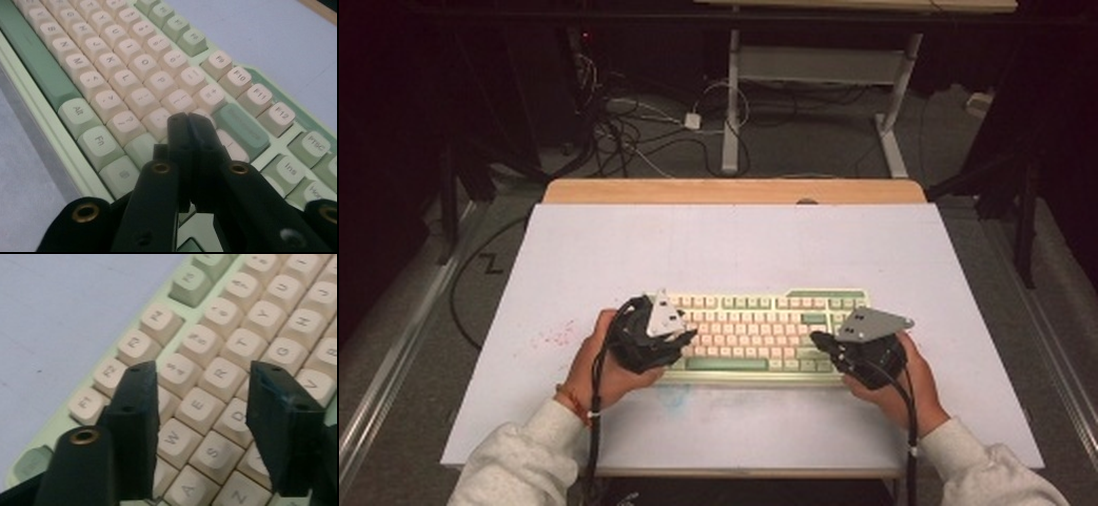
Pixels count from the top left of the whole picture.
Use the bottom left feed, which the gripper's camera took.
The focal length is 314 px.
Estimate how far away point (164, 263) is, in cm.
23.5
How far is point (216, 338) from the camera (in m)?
0.152
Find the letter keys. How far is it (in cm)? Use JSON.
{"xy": [221, 371], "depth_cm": 14.6}
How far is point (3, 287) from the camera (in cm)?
27.4
